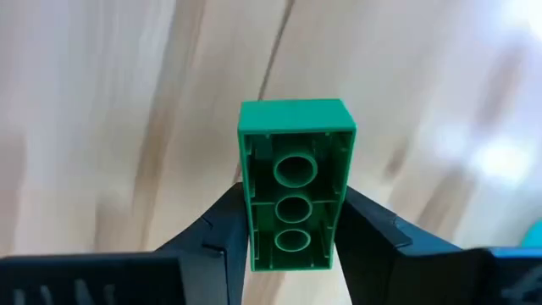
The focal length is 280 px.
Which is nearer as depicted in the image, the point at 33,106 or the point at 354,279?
the point at 354,279

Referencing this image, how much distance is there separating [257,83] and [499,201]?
169mm

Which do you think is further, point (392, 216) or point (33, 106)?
point (33, 106)

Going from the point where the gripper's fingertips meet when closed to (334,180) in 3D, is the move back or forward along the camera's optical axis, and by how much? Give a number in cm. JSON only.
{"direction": "back", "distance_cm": 2.7}

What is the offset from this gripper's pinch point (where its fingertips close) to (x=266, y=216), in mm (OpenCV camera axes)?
(-11, 3, -18)

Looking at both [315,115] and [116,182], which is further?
[116,182]

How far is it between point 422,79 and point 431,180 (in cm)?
5.9

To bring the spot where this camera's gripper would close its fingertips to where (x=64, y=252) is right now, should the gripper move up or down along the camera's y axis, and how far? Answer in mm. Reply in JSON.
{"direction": "down", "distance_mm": 29}

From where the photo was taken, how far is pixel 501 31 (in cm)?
13.8

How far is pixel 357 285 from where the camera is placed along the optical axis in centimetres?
8.1

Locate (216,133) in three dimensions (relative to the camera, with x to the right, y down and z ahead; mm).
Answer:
(-24, -8, 125)

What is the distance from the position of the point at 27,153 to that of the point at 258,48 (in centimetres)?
10.5

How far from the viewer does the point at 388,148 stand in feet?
0.47

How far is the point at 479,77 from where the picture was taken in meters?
0.14

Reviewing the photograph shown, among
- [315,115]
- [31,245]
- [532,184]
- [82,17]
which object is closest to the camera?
[315,115]

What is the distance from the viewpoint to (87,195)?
121 mm

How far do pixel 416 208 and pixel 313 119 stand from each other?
12.3cm

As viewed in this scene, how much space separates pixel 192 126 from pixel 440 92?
4.93 inches

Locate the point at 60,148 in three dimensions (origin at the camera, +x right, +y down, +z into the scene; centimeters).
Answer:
(-8.7, -0.1, 11.4)

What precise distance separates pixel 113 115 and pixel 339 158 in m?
0.09

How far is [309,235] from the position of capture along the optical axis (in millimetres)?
92

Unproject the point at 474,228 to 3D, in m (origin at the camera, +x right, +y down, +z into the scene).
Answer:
(0.131, 0.050, 0.174)

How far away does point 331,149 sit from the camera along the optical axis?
80mm

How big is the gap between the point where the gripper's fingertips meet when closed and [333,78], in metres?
0.06

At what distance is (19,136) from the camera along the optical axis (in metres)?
0.11

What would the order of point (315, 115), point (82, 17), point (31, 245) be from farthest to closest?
point (31, 245)
point (82, 17)
point (315, 115)

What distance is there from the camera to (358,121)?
0.14 metres
